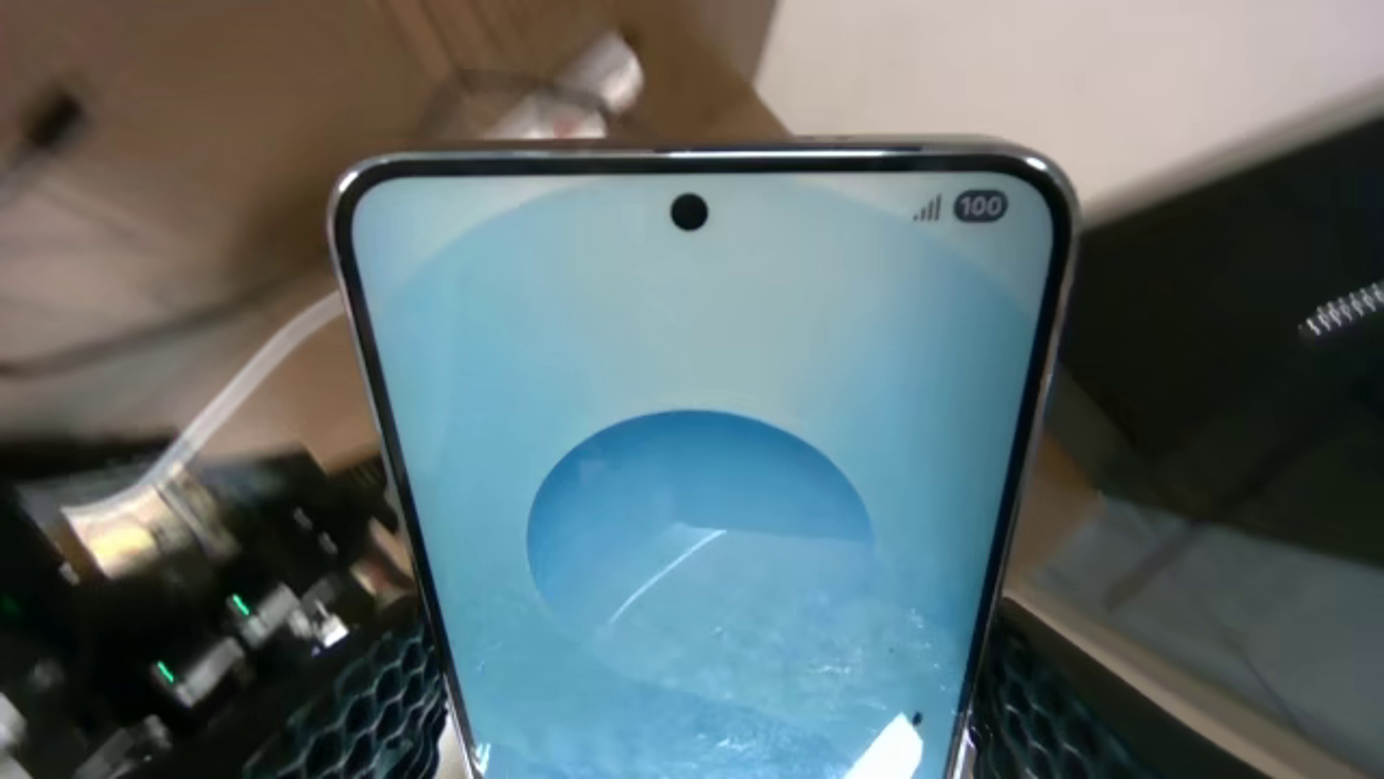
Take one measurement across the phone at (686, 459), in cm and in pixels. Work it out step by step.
Actual span: about 6.9 cm
Endpoints: (387, 461), (1023, 457)
Span in pixels = sqrt((1023 - 387)^2 + (461 - 457)^2) = 636 px
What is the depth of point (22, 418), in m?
0.453
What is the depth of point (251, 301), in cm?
52.7
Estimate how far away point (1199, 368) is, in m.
0.807
